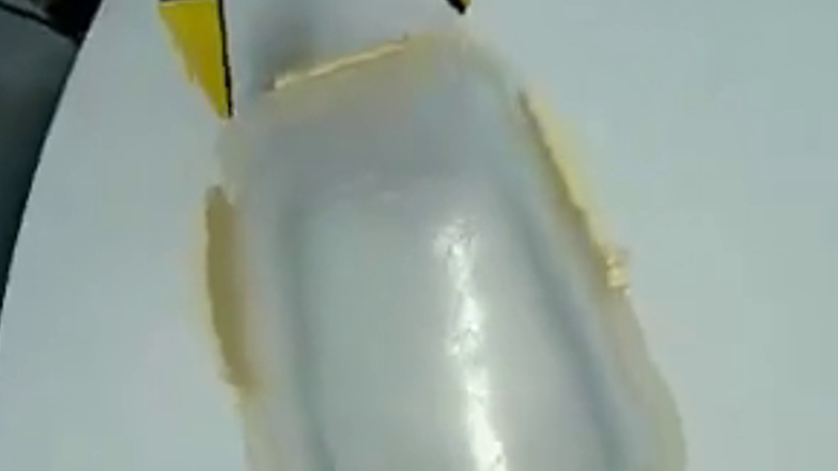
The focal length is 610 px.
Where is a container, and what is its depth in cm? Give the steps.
Pixel: (429, 336)
Endpoints: (233, 378), (626, 281)
Size in pixels = sqrt((626 - 233)^2 + (378 - 281)^2) = 405 px
Actual size ≈ 16.7 cm
Depth = focal length * actual size / size in pixels = 610 * 16.7 / 405 = 25.2 cm
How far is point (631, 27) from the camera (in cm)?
32.6
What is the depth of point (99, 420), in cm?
22.8
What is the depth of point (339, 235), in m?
0.27
